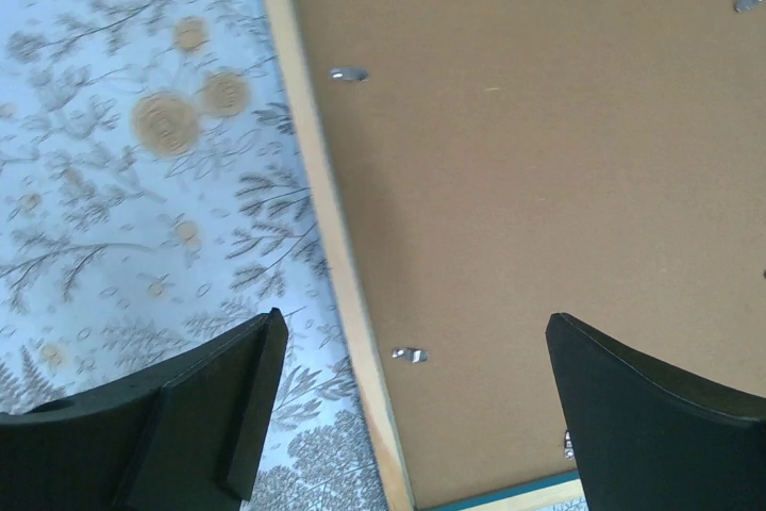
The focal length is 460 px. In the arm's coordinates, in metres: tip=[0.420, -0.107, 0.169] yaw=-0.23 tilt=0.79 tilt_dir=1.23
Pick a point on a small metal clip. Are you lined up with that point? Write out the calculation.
Small metal clip: pixel (416, 356)
Spot straight below the gripper: (396, 269)
Offset right in the image ~ 0.013 m
Offset up in the image ~ -0.057 m
Image right, in the arm's axes = (cos(yaw), sin(yaw)) = (cos(-0.23), sin(-0.23)) = (0.974, -0.228)
Image up, in the arm's axes = (-sin(yaw), cos(yaw)) = (0.228, 0.974)
Move = offset right * image right + offset up * image up = 0.013 * (0.974, -0.228) + (-0.057) * (0.228, 0.974) = (0.000, -0.058) m
Goal = tip + move = (0.420, -0.107) + (0.000, -0.058) = (0.420, -0.165) m
Length of the move = sqrt(0.000**2 + (-0.058)**2) = 0.058 m
Lined up (within 0.02 m)? 0.058 >= 0.02, so no
